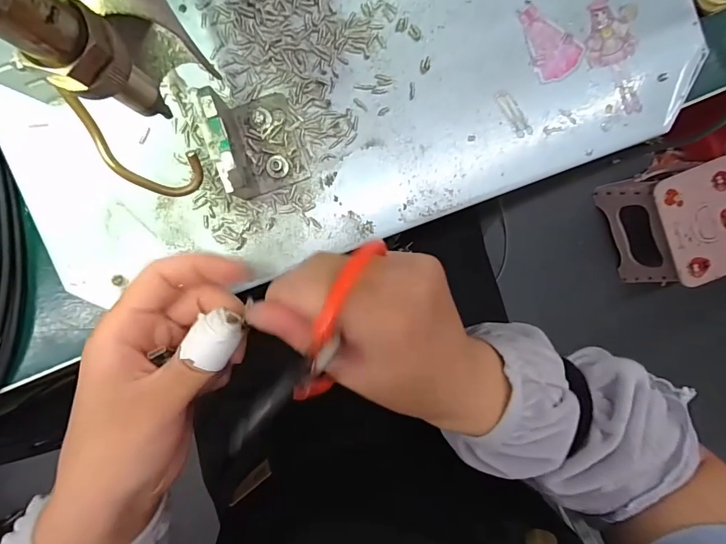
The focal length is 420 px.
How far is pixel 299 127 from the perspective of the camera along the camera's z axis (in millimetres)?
237

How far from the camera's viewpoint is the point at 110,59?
10.1 centimetres

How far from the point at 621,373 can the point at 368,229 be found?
0.547 ft

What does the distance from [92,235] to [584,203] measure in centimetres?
108.1

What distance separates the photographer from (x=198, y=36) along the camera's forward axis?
23.3 cm

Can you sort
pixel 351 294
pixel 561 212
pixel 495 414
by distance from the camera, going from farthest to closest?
pixel 561 212
pixel 495 414
pixel 351 294

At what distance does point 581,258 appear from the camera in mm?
1120

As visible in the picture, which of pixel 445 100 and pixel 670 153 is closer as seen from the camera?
pixel 445 100

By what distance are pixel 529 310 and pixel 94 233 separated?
4.283 feet

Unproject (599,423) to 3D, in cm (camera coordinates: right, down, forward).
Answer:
(13.3, 8.5, 23.5)

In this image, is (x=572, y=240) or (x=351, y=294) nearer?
(x=351, y=294)

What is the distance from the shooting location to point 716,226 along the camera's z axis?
0.809 meters

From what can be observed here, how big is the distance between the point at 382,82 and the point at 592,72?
122 millimetres

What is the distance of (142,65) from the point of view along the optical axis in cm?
15.9

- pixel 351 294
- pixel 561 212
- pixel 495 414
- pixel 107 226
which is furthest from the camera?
pixel 561 212

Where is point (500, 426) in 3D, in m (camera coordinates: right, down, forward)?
(0.071, 0.080, 0.217)

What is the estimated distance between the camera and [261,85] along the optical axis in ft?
0.772

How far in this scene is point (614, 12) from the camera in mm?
240

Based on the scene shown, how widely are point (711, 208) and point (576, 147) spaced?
30.66 inches

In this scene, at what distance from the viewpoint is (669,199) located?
0.797 metres

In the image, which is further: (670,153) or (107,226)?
(670,153)

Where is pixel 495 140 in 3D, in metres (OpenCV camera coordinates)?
(0.077, -0.077, 0.244)

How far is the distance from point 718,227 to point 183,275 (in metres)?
0.990
